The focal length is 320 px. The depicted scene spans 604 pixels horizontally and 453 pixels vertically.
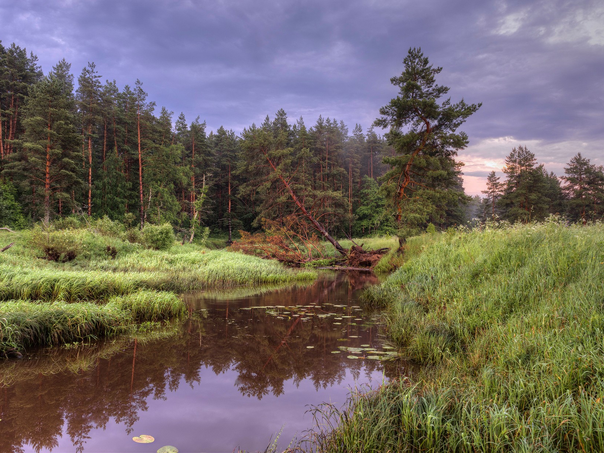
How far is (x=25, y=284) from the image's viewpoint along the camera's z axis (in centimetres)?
767

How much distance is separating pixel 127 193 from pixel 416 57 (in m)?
32.5

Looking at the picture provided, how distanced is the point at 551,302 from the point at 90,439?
606 centimetres

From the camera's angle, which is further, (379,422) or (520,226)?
(520,226)

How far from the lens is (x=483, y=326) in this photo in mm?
5313

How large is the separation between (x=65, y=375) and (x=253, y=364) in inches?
108

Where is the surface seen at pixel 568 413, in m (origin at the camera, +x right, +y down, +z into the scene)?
(2.23, 1.56, 2.73)

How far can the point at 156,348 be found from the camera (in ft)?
19.4

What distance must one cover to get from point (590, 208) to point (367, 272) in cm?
3721

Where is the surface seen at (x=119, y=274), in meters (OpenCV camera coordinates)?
(-5.56, 1.47, 9.67)

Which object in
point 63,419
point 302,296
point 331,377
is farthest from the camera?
point 302,296

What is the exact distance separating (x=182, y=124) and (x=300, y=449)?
5130cm

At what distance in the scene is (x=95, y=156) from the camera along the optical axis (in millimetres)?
39288

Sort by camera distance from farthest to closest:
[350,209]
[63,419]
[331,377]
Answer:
[350,209], [331,377], [63,419]

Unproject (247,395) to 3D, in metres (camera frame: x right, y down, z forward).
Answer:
(-0.74, 2.32, 4.38)

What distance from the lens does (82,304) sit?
6.99m

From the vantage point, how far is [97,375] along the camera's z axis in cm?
466

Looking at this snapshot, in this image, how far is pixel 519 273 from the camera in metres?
6.09

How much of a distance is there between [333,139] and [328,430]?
45816mm

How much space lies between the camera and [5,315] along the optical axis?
5.52 metres

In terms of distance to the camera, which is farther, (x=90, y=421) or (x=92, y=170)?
(x=92, y=170)

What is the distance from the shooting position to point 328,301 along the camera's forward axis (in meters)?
10.9

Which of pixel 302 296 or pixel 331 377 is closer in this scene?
pixel 331 377
